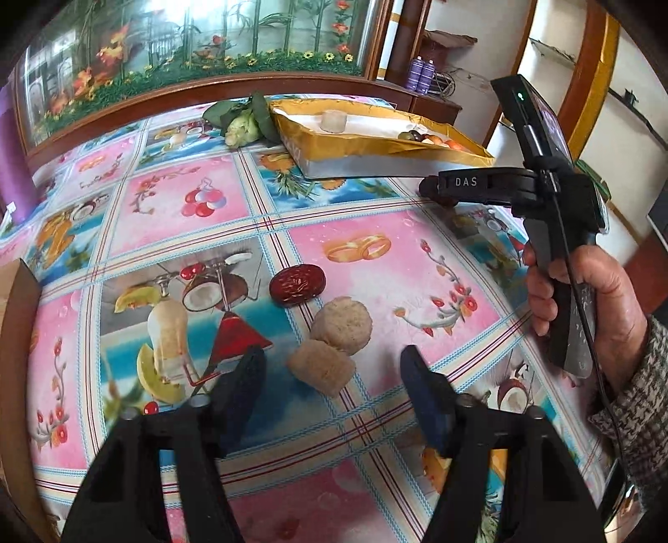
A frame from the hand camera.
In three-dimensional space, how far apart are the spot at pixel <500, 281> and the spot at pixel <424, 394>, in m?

About 0.162 m, straight-line.

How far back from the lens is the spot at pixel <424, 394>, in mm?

The spot at pixel <424, 394> sits about 83 mm away.

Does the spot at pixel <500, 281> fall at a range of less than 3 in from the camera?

No.

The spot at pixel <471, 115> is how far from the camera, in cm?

Roughly 114.1 cm.

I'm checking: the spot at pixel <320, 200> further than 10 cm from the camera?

Yes.

